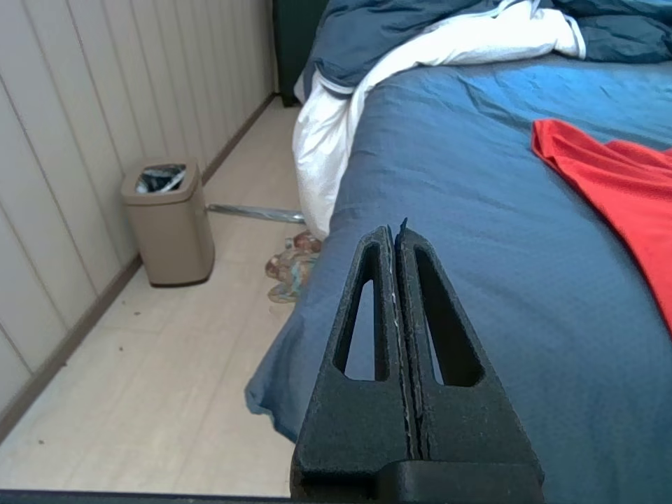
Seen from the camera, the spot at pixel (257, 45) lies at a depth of 81.1 in.
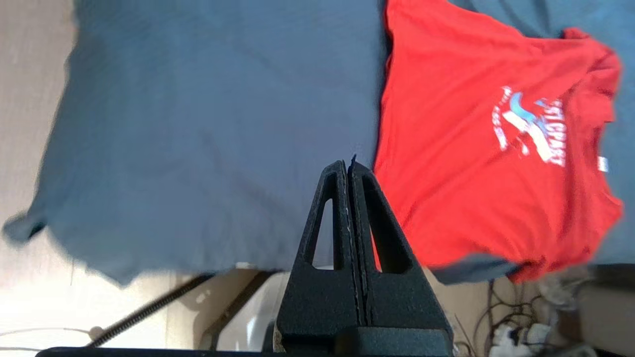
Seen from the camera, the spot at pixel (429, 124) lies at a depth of 16.0 in.
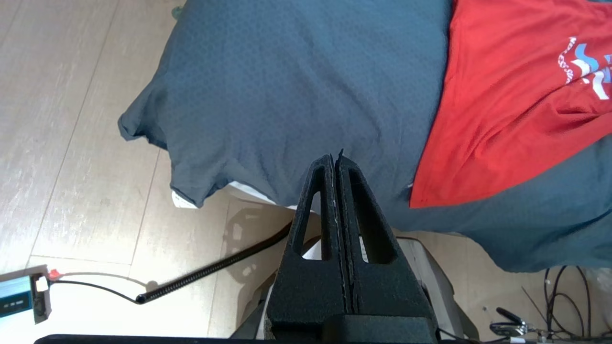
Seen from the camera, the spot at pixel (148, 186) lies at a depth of 31.5 in.
